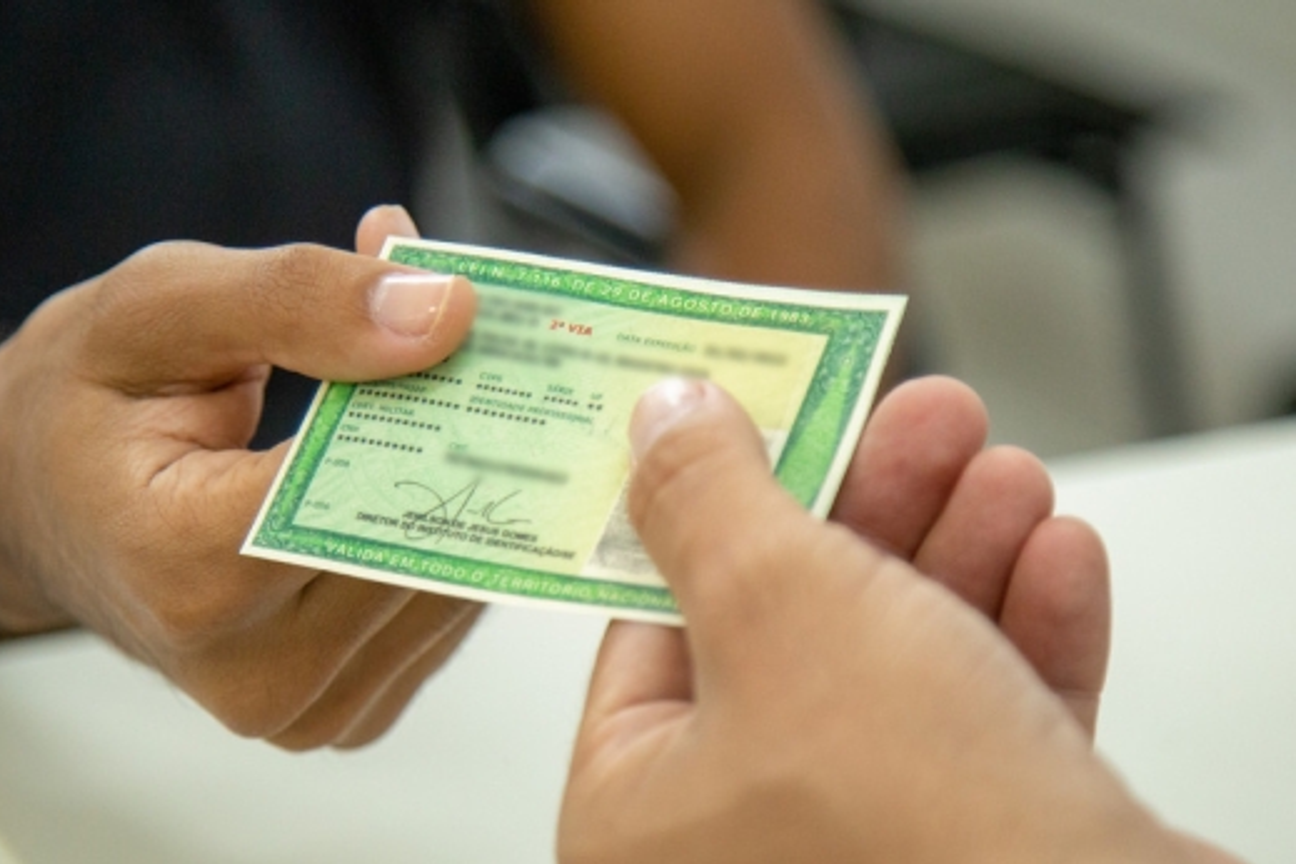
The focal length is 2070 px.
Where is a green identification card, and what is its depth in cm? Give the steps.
Pixel: (560, 430)
Opposite edges: (255, 525), (900, 315)
Span in pixels = √((900 - 255)² + (525 - 315)²) = 678 px
Actual span ≈ 10.4 cm
Distance = focal length · actual span / span in pixels = 2070 · 10.4 / 678 = 31.8 cm
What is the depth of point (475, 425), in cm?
31.8
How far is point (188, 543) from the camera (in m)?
0.314
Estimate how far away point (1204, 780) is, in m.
0.374
